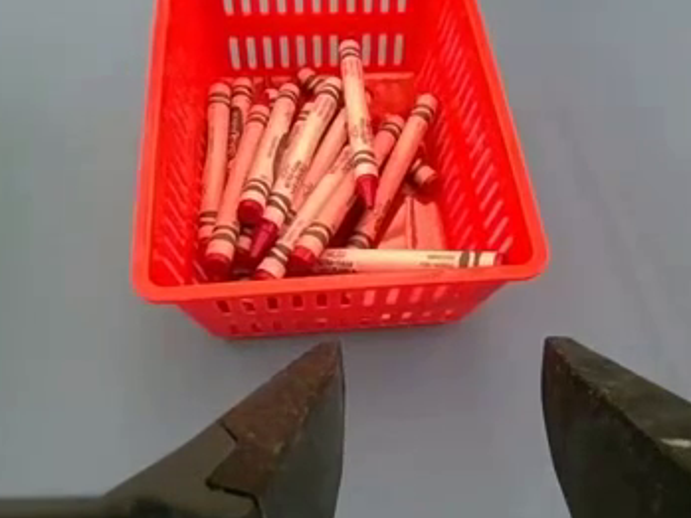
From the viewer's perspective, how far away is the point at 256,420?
7.6 cm

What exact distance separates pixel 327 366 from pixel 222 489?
1.35 inches

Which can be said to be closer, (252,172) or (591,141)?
(252,172)

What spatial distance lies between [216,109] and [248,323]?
93 mm

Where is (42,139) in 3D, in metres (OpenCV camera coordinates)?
(-0.123, -0.049, 0.268)

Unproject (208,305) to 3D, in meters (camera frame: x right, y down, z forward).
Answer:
(-0.038, 0.013, 0.184)

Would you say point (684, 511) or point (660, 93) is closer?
point (684, 511)

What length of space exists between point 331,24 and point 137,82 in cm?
8.9

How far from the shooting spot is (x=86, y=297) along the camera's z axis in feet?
0.76

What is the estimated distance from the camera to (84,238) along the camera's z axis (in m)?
0.24

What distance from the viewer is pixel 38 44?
0.30m

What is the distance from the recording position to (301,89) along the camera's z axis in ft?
0.88

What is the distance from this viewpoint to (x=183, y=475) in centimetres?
6.4

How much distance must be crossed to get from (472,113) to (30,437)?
0.590ft

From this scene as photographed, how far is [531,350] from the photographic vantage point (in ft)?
0.73

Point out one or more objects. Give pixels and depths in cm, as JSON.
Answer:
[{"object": "red tray", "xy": [341, 36], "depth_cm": 26.9}]

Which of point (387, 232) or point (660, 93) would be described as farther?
point (660, 93)

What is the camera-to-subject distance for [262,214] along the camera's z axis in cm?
21.4
